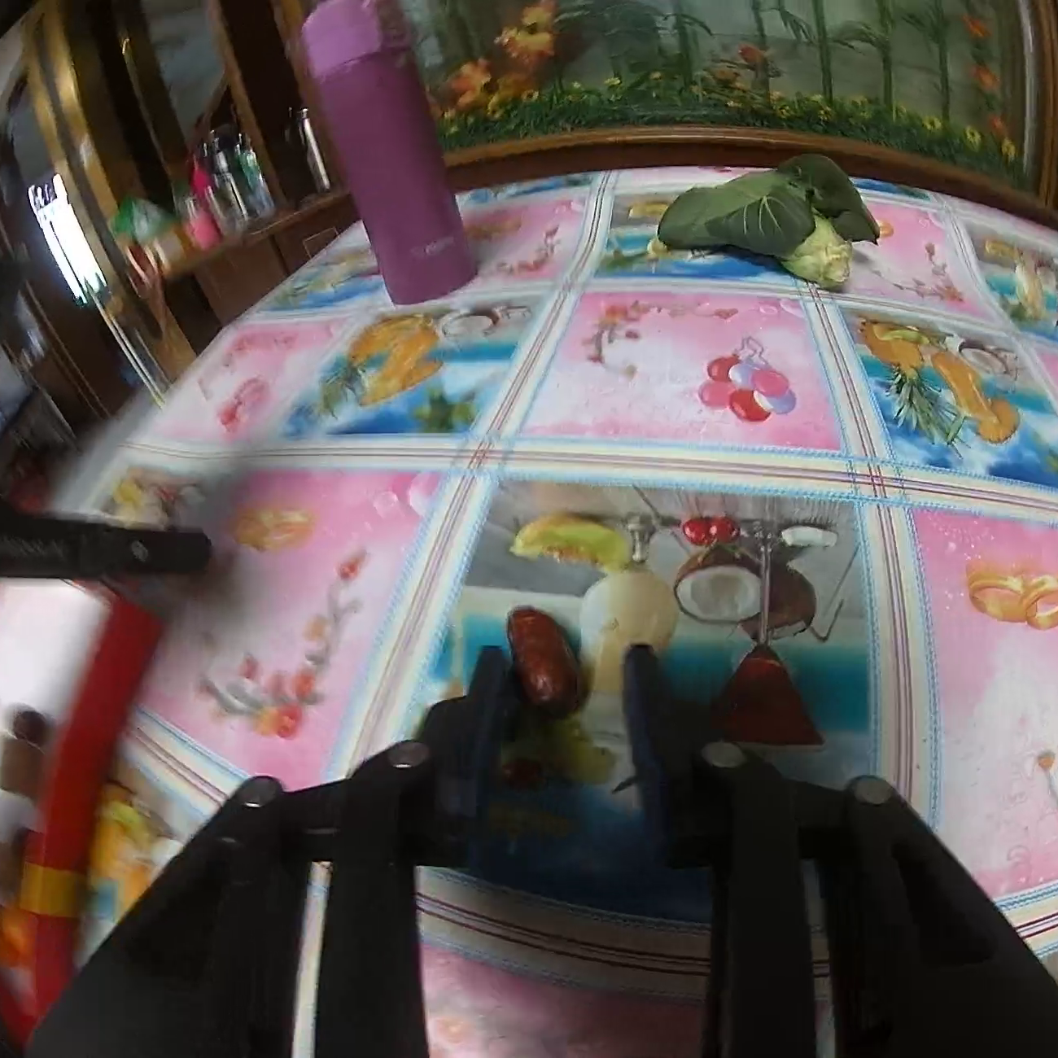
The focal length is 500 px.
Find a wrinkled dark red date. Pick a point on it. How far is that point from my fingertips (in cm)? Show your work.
Where the fingertips would meet: at (565, 675), depth ≈ 12.9 cm
Wrinkled dark red date: at (547, 666), depth ≈ 11.8 cm
Ahead = object depth - fingertip depth = 11.8 - 12.9 = -1.1 cm
Right of the fingertips ≈ -0.4 cm
Down from the fingertips ≈ -0.5 cm
Distance = √(ahead² + right² + down²) = √((-1.1)² + (-0.4)² + (-0.5)²) = 1.3 cm
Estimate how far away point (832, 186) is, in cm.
20.6
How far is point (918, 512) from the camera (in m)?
0.140
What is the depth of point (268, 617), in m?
0.160
